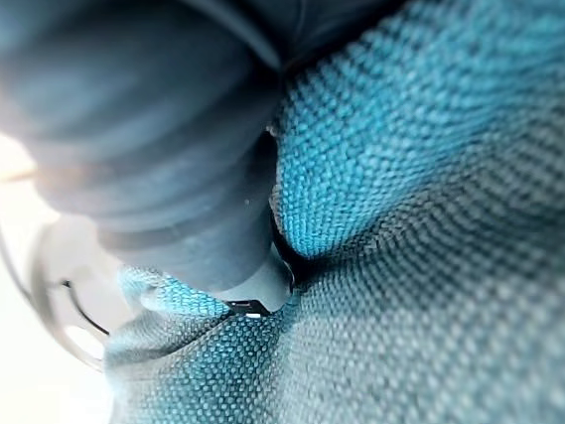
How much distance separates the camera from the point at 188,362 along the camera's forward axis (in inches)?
3.97

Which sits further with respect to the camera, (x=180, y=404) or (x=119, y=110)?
(x=180, y=404)

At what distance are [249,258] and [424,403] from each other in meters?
0.05

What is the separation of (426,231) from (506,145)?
0.02 metres

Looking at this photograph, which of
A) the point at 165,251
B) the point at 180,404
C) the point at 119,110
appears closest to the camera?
the point at 119,110

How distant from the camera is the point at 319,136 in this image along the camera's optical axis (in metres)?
0.07

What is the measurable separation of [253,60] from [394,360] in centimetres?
6.9

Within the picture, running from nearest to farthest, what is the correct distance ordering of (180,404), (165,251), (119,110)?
(119,110)
(165,251)
(180,404)

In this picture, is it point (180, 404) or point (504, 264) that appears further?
point (180, 404)

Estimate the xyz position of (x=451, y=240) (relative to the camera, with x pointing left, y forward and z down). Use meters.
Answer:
(-0.037, 0.065, 0.006)

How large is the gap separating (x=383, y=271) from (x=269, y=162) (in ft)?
0.13

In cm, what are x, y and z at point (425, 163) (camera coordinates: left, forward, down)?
(-3.3, 6.9, -1.1)

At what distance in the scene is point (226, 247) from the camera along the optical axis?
7.5 cm

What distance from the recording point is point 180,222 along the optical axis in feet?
0.22

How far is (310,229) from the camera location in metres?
0.09

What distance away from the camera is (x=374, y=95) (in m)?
0.06

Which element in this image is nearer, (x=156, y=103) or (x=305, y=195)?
(x=156, y=103)

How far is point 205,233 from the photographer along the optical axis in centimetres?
6.9

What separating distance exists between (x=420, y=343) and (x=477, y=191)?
1.37 inches

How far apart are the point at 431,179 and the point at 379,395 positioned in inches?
2.01

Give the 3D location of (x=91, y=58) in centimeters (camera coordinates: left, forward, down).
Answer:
(2.7, 4.5, -2.2)

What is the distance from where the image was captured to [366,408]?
0.07 metres

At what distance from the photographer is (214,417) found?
8.8cm
